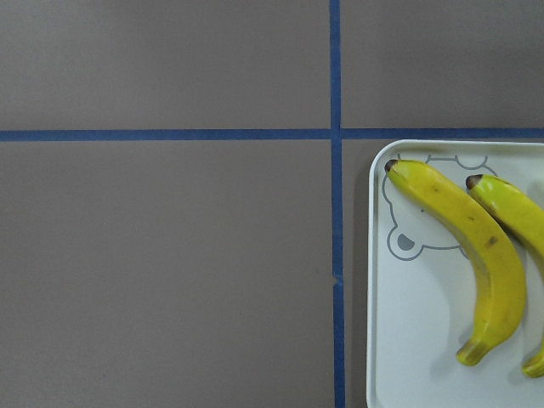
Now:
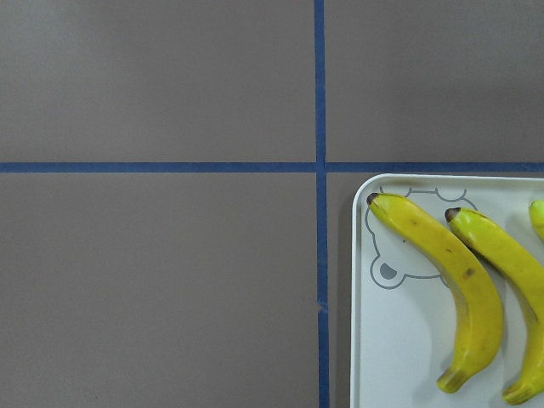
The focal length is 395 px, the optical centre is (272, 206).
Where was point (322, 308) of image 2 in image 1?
[337, 281]
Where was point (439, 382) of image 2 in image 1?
[458, 355]
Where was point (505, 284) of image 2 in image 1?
[525, 253]
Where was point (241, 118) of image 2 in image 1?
[252, 82]
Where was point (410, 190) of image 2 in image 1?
[429, 158]
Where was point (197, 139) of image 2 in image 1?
[205, 105]
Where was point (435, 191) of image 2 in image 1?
[455, 158]
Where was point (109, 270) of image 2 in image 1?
[114, 243]
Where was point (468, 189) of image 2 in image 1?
[489, 155]
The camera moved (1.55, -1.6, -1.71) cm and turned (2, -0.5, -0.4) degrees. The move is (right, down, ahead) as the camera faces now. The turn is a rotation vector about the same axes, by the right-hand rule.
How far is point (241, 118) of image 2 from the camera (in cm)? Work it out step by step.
In image 1: (252, 82)
Lens distortion: small
With the camera's turn undone = (252, 82) rotated by (-2, 0.5, 0.4) degrees = (256, 97)
Parallax in y = 97 - 118 = -21 px
Pixels from centre = 97 - 206 = -109 px
Depth = (focal length * move down - pixels from centre * move ahead) / parallax = (395 * (-1.6) - (-109) * (-1.71)) / (-21) = (-632 - 186.39) / (-21) = -818.39 / (-21) = 39.0 cm
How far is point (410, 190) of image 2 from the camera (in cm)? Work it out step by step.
In image 1: (429, 158)
Lens distortion: small
With the camera's turn undone = (429, 158) rotated by (-2, 0.5, 0.4) degrees = (433, 173)
Parallax in x = 433 - 410 = 23 px
Pixels from centre = 433 - 272 = 161 px
Depth = (focal length * move right - pixels from centre * move ahead) / parallax = (395 * 1.55 - 161 * (-1.71)) / 23 = (612.25 - (-275.31)) / 23 = 887.56 / 23 = 38.6 cm
